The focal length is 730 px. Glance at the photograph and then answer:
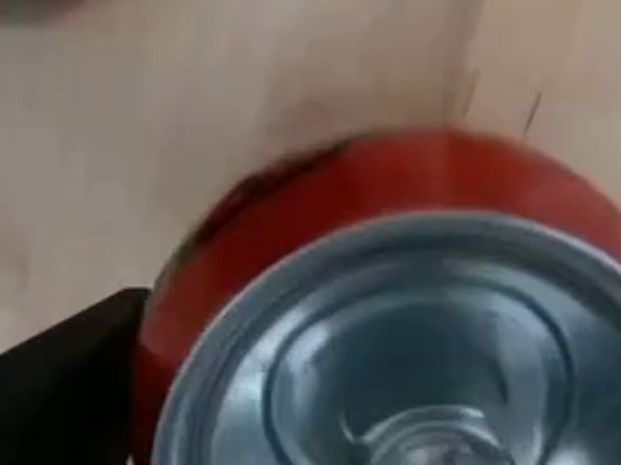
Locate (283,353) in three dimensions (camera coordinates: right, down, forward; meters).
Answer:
(-0.003, 0.012, 0.071)

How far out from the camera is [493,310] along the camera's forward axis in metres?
0.071

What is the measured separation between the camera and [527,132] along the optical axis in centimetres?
18.4

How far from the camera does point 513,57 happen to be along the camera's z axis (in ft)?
0.589

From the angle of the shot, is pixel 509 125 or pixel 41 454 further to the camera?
pixel 509 125

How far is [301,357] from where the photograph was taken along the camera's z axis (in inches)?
2.82

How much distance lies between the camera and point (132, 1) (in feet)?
0.582

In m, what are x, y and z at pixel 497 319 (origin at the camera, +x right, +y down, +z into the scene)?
(0.018, 0.008, 0.071)

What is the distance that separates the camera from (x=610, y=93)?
18.1 cm

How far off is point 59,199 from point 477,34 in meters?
0.114

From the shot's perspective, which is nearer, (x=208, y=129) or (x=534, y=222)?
(x=534, y=222)

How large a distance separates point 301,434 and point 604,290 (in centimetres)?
3.2

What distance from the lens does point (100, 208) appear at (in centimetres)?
18.9

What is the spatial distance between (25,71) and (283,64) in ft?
0.210

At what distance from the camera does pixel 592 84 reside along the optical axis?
18.1 centimetres

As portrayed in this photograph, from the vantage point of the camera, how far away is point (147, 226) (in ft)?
0.622

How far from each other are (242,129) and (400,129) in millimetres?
40

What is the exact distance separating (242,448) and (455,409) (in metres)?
0.021

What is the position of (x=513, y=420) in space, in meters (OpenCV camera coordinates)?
(0.020, 0.019, 0.073)

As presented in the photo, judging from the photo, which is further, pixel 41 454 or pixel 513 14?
pixel 513 14

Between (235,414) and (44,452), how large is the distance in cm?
2.1
